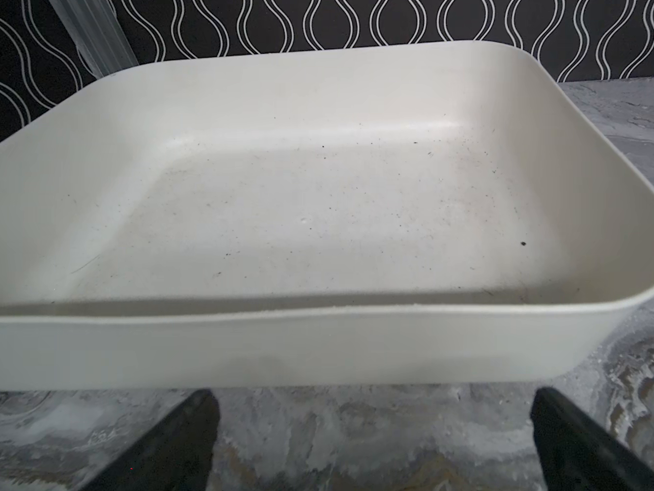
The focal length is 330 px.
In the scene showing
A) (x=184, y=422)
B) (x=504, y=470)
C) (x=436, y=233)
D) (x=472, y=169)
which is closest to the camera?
(x=184, y=422)

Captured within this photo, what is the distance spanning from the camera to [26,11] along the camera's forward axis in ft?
1.14

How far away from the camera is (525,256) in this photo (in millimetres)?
194

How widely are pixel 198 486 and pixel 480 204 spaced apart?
0.22m

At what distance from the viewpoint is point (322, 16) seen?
0.40 m

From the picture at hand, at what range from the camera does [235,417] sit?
0.574 feet

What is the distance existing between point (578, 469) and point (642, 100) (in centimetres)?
39.1

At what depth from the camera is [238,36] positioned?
430 mm

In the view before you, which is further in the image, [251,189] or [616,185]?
[251,189]

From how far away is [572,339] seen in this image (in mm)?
110

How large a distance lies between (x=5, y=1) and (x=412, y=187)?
39.7 cm

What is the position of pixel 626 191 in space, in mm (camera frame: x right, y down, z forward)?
(142, -23, 135)

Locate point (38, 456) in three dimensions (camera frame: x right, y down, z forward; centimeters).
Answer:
(-13.1, 9.1, 18.5)

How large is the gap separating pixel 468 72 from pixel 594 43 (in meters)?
0.23

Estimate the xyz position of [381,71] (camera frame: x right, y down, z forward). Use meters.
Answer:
(0.051, -0.149, 0.289)

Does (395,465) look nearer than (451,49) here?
Yes

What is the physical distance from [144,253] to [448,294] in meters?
0.21

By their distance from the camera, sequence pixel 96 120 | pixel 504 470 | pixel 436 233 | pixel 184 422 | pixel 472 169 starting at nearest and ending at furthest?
pixel 184 422 < pixel 504 470 < pixel 436 233 < pixel 472 169 < pixel 96 120

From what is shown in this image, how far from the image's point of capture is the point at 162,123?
341 mm

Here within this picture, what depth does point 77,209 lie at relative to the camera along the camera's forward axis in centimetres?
27.4

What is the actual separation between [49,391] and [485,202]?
11.12 inches

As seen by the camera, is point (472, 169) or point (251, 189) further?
point (251, 189)

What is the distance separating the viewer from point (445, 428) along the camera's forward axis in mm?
149
